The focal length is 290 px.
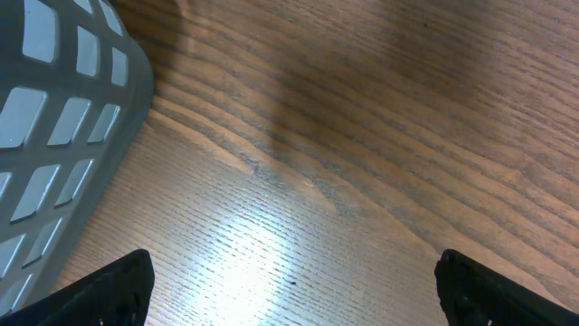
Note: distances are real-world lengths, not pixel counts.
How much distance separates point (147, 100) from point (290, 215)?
4.67 inches

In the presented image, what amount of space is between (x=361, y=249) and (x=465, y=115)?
0.11m

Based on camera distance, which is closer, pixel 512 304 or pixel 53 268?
pixel 512 304

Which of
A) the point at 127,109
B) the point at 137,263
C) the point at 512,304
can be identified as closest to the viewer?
the point at 512,304

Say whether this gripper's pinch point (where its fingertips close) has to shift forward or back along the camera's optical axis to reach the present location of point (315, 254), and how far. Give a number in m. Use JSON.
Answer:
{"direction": "forward", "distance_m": 0.098}

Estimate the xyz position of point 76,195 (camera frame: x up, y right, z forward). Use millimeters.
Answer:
(-17, -114, 154)

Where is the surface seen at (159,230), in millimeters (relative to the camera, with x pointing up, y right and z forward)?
(-46, -92, 202)

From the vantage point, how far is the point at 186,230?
200mm

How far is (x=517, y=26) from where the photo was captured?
0.17 m

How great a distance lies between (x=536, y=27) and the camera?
174 millimetres

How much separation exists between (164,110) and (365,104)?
0.13m

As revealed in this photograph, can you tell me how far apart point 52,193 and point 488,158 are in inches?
9.32

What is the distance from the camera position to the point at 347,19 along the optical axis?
18.3 centimetres

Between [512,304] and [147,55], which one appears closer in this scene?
[512,304]

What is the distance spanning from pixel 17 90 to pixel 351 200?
0.541ft

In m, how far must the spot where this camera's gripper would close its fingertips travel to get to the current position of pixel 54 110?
0.10

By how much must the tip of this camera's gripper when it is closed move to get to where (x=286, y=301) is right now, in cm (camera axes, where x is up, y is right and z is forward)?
(-5.9, -0.3, 10.2)

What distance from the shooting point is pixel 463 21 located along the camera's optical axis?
0.18 meters

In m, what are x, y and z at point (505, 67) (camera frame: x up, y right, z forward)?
(0.058, 0.129, 0.176)

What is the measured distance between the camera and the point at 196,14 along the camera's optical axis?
0.19 meters

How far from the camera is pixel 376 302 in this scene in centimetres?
19.2

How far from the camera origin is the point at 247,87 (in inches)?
7.50

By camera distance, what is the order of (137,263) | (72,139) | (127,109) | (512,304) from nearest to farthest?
(512,304) < (137,263) < (72,139) < (127,109)

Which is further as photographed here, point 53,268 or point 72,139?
point 53,268

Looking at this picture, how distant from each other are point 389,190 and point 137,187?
169mm

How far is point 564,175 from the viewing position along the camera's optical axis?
0.580ft

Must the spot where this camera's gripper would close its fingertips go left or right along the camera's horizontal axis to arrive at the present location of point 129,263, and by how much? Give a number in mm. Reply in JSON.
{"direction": "left", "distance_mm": 45}
